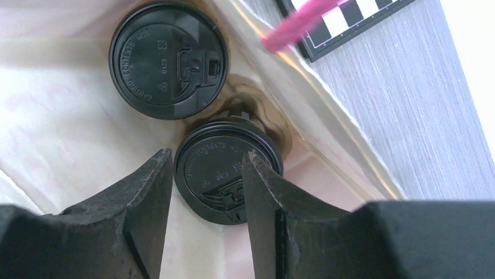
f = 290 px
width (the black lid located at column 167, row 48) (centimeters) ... 8.3
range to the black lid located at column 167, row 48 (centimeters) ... 19.7
